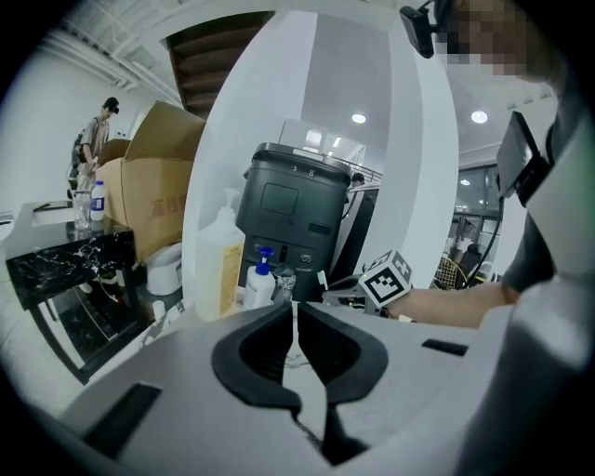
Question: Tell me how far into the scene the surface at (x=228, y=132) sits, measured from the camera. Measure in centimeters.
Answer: 55.9 cm

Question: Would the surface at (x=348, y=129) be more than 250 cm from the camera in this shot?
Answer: yes

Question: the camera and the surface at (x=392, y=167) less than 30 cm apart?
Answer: no

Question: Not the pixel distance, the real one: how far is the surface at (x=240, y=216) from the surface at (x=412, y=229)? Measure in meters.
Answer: 0.708 m

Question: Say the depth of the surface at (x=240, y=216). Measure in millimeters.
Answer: 666 mm

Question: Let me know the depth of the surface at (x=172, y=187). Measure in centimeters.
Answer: 56.5 cm

